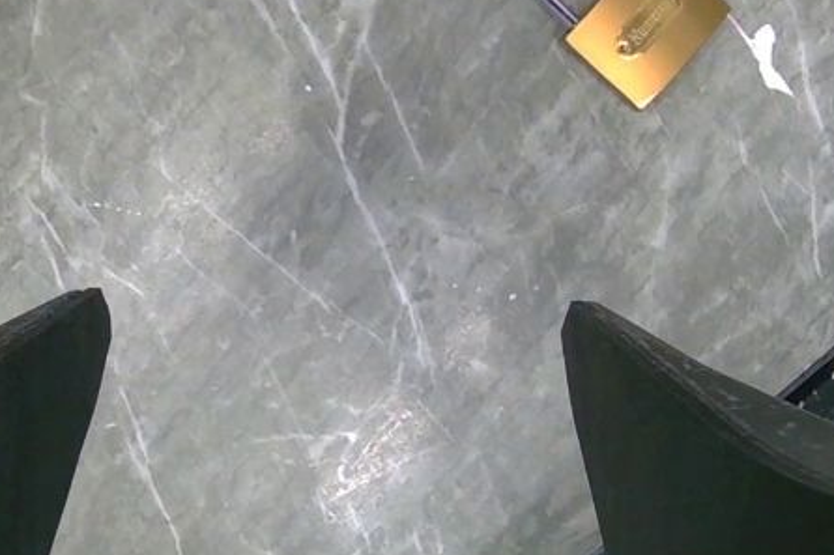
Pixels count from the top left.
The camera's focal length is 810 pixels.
Question: If the camera pans steadily, which direction, right or left, keeps the brass padlock in view the longest?
Answer: right

Question: Would telling the robot to swing its gripper rightward in the camera frame send it toward it or away from it, with respect to the brass padlock?
Answer: toward it

